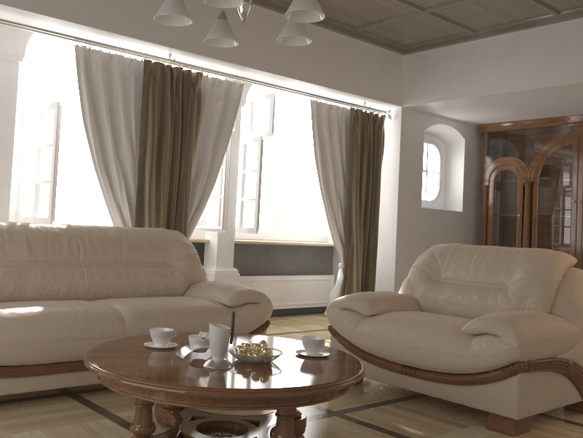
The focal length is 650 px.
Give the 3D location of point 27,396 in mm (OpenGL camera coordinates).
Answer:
(-1378, -923, -3331)

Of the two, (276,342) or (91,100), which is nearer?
(276,342)

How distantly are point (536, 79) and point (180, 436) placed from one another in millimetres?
4644

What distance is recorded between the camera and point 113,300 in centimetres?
368

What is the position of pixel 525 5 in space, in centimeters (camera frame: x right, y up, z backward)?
(195, 178, -545)

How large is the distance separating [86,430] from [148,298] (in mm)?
1090

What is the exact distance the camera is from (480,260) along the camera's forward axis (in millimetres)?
4058

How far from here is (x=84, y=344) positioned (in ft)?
10.6

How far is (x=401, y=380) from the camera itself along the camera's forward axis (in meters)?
3.69

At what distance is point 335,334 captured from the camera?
4046 millimetres

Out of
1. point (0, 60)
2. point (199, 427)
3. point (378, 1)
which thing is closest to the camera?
point (199, 427)

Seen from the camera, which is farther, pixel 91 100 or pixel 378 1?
pixel 378 1

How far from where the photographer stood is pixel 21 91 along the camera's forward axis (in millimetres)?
5059

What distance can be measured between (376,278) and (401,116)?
1.76 metres

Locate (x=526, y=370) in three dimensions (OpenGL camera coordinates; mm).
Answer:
(1134, -731, -3204)

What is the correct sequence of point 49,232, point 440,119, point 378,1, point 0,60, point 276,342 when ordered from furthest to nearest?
point 440,119 > point 378,1 > point 0,60 > point 49,232 > point 276,342

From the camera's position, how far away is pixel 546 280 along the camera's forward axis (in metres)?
3.71

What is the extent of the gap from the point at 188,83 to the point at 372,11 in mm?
1797

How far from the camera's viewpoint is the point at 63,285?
371cm

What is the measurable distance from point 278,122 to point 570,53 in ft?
9.68

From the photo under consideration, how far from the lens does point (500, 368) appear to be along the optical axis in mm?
3251

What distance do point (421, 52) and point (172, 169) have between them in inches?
123
